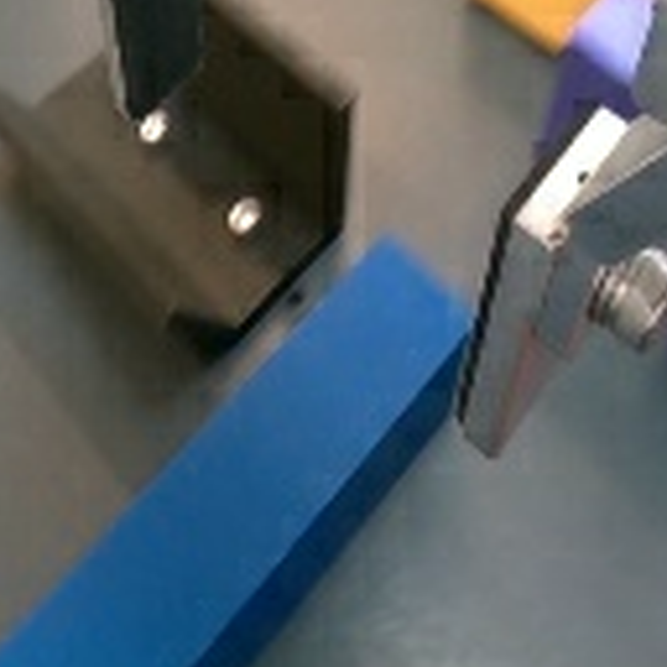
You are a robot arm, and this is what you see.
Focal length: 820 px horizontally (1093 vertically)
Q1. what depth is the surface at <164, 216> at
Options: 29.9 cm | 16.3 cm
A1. 29.9 cm

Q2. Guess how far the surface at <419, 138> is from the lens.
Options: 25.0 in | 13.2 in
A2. 13.2 in

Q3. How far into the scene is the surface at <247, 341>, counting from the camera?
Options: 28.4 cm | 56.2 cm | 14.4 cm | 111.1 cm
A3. 28.4 cm

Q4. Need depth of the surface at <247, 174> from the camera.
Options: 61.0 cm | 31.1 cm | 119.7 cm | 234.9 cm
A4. 31.1 cm

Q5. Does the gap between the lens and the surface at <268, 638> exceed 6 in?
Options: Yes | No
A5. Yes

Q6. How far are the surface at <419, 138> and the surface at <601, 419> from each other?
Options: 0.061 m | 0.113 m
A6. 0.113 m

